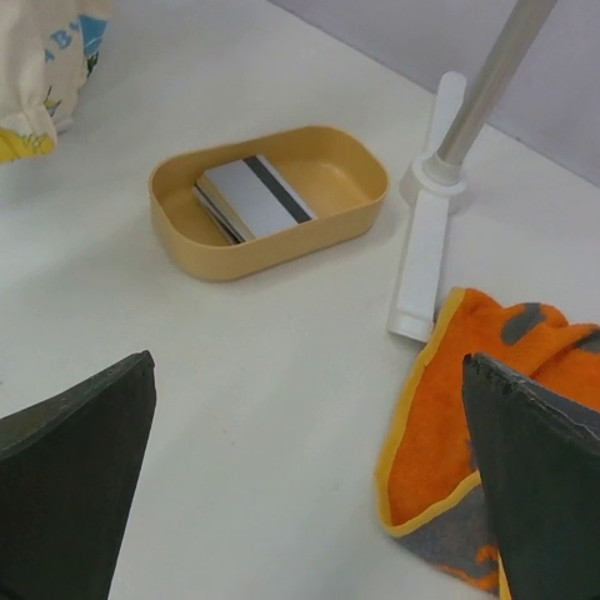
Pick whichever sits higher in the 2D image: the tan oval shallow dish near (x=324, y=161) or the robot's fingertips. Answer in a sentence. In the 2D image, the tan oval shallow dish near (x=324, y=161) appears higher than the robot's fingertips.
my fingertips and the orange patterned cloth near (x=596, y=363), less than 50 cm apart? Yes.
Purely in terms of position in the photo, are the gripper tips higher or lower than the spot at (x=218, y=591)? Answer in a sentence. The gripper tips are higher in the photo.
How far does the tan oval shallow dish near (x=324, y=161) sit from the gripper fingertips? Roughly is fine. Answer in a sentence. I estimate 37 cm.
